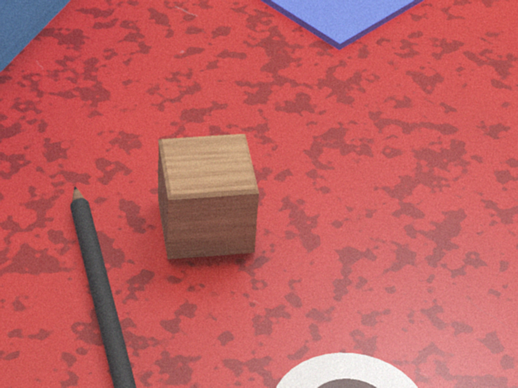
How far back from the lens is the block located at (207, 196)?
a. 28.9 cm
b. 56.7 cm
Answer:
b
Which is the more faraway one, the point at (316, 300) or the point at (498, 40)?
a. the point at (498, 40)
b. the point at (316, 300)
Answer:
a
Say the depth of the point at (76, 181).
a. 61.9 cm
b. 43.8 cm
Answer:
a
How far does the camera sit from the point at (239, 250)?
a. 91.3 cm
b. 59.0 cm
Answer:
b
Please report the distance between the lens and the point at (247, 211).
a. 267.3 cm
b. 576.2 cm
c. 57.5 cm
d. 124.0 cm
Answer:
c
